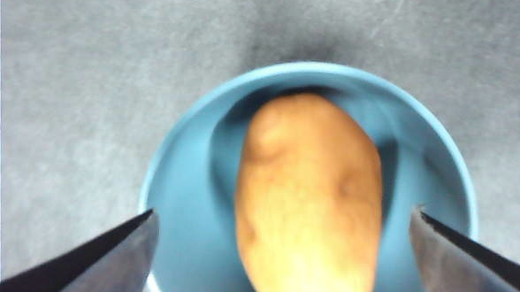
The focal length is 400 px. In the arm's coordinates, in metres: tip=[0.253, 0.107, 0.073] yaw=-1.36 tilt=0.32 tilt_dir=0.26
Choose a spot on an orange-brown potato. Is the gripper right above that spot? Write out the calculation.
Orange-brown potato: pixel (308, 209)
Where the gripper would land: (289, 218)
Error right in the image: about 0.006 m
Error up in the image: about 0.003 m
Image right, in the arm's axes = (cos(yaw), sin(yaw)) = (cos(-1.36), sin(-1.36)) = (0.209, -0.978)
Image up, in the arm's axes = (-sin(yaw), cos(yaw)) = (0.978, 0.209)
Move = error right * image right + error up * image up = 0.006 * (0.209, -0.978) + 0.003 * (0.978, 0.209) = (0.004, -0.005) m
New position = tip + move = (0.253, 0.107) + (0.004, -0.005) = (0.257, 0.102) m
Distance to move = sqrt(0.004^2 + (-0.005)^2) = 0.006 m
Lined up (within 0.02 m)? 0.006 < 0.02, so yes
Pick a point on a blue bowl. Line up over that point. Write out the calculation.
Blue bowl: pixel (181, 222)
Where the gripper would land: (289, 218)
Error right in the image: about -0.044 m
Error up in the image: about -0.010 m
Image right, in the arm's axes = (cos(yaw), sin(yaw)) = (cos(-1.36), sin(-1.36)) = (0.209, -0.978)
Image up, in the arm's axes = (-sin(yaw), cos(yaw)) = (0.978, 0.209)
Move = error right * image right + error up * image up = -0.044 * (0.209, -0.978) + (-0.010) * (0.978, 0.209) = (-0.019, 0.041) m
New position = tip + move = (0.253, 0.107) + (-0.019, 0.041) = (0.234, 0.148) m
Distance to move = sqrt((-0.019)^2 + 0.041^2) = 0.045 m
Lined up to begin with (within 0.02 m)? 0.045 >= 0.02, so no
